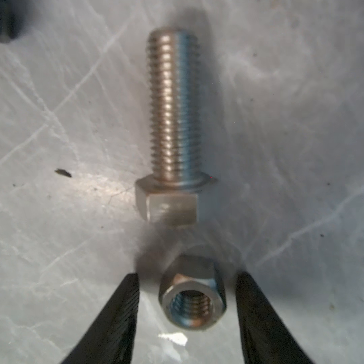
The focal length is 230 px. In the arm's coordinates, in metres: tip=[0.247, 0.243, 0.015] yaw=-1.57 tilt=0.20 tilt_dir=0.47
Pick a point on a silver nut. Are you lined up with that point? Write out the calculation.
Silver nut: pixel (192, 298)
Where the gripper would land: (184, 285)
Error right in the image ≈ 0.003 m
Error up in the image ≈ -0.004 m
Image right, in the arm's axes = (cos(yaw), sin(yaw)) = (cos(-1.57), sin(-1.57)) = (0.001, -1.000)
Image up, in the arm's axes = (-sin(yaw), cos(yaw)) = (1.000, 0.001)
Move = error right × image right + error up × image up = 0.003 × (0.001, -1.000) + (-0.004) × (1.000, 0.001) = (-0.004, -0.003) m
New position = tip + move = (0.247, 0.243) + (-0.004, -0.003) = (0.243, 0.240) m
Length of the move = √((-0.004)² + (-0.003)²) = 0.005 m
Lined up (within 0.02 m)? 0.005 < 0.02, so yes
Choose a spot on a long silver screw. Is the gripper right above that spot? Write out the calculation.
Long silver screw: pixel (175, 107)
Where the gripper would land: (184, 285)
Error right in the image ≈ -0.002 m
Error up in the image ≈ 0.069 m
Image right, in the arm's axes = (cos(yaw), sin(yaw)) = (cos(-1.57), sin(-1.57)) = (0.001, -1.000)
Image up, in the arm's axes = (-sin(yaw), cos(yaw)) = (1.000, 0.001)
Move = error right × image right + error up × image up = -0.002 × (0.001, -1.000) + 0.069 × (1.000, 0.001) = (0.069, 0.002) m
New position = tip + move = (0.247, 0.243) + (0.069, 0.002) = (0.316, 0.245) m
Length of the move = √(0.069² + 0.002²) = 0.069 m
Lined up (within 0.02 m)? 0.069 ≥ 0.02, so no
